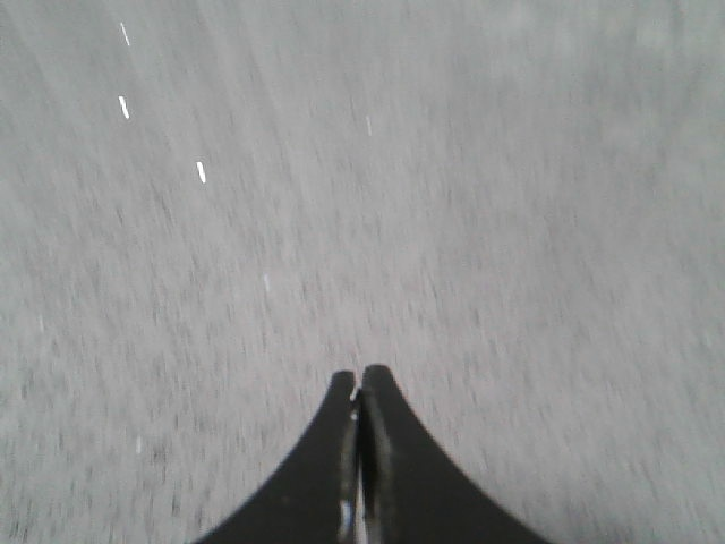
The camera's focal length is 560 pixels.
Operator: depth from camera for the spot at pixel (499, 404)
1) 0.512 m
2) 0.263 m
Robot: 2
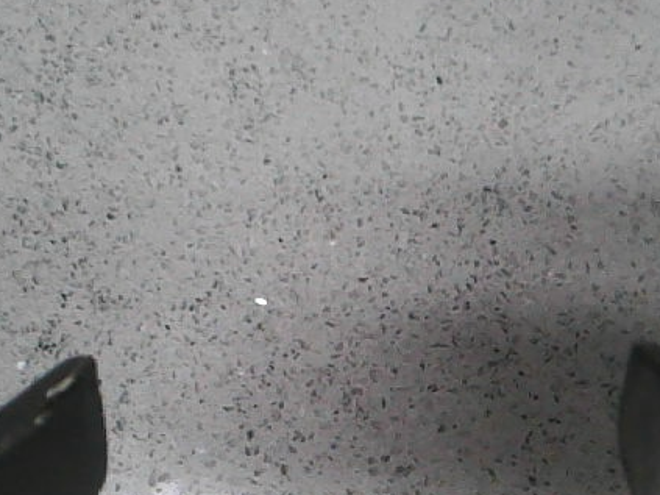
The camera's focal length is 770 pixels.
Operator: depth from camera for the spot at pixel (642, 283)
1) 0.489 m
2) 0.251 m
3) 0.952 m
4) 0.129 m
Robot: 2
